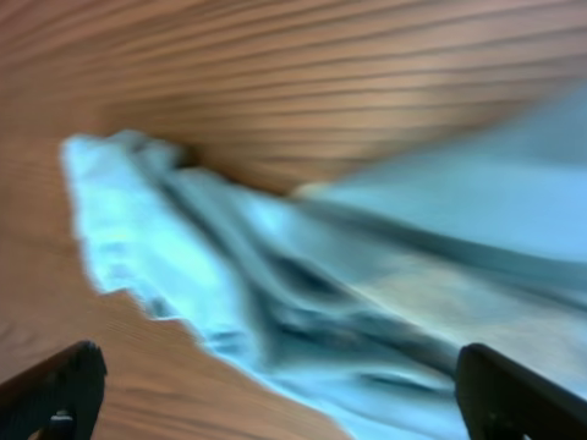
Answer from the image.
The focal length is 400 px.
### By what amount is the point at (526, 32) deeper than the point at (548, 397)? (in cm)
~8 cm.

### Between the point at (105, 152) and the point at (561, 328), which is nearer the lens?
The point at (561, 328).

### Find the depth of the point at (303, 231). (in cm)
~19 cm.

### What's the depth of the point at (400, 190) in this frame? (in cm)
~17 cm.

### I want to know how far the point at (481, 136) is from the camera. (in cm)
~16 cm.

